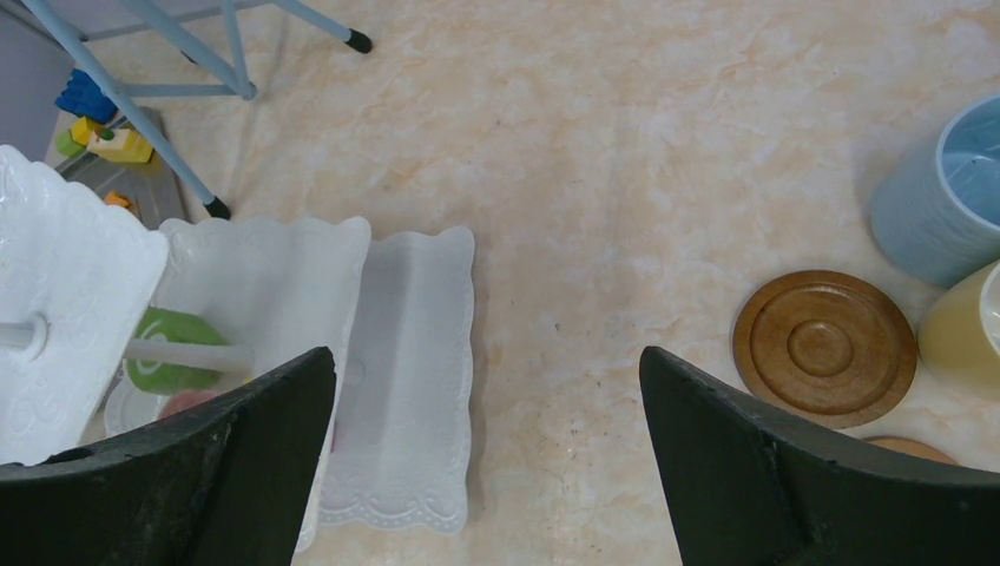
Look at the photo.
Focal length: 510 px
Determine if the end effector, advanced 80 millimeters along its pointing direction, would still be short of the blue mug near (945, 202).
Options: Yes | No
Yes
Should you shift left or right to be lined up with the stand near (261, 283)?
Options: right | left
left
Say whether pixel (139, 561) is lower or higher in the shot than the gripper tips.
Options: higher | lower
lower
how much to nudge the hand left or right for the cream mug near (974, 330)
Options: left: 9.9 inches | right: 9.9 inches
right: 9.9 inches
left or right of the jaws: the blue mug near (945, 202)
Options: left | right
right
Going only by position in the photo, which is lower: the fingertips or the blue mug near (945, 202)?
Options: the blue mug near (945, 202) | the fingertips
the fingertips
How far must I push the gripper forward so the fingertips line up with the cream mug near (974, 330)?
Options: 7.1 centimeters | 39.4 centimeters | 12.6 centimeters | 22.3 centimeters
7.1 centimeters
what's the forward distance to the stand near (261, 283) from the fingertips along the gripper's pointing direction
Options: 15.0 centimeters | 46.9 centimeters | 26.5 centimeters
15.0 centimeters
